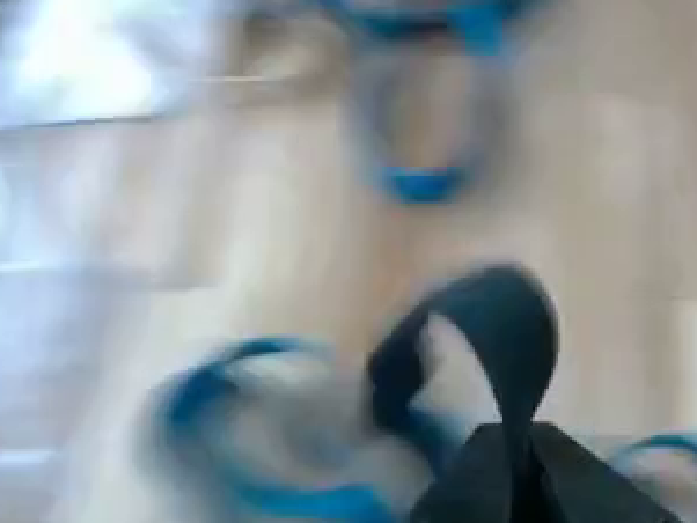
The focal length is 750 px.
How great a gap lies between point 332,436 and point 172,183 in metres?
0.15

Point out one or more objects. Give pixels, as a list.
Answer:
- band [482, 336]

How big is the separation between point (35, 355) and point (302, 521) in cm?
13.4

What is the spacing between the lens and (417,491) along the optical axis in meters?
0.23

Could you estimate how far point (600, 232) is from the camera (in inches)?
10.64

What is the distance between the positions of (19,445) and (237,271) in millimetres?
100

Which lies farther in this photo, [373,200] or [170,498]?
[373,200]

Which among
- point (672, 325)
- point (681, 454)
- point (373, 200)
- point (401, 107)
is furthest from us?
point (401, 107)

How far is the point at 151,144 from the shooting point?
364mm

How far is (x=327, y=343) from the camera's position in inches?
10.77

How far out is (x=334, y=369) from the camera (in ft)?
0.87

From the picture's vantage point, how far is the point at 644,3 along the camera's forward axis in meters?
0.34

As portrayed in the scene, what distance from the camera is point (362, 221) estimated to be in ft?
1.00

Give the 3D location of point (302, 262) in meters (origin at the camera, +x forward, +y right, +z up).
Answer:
(0.299, -0.017, -0.001)

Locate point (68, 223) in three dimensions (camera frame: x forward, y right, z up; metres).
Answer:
(0.347, -0.120, 0.015)

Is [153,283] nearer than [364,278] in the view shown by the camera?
No

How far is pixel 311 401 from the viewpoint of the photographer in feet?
0.85

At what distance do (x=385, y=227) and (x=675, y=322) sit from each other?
0.12m
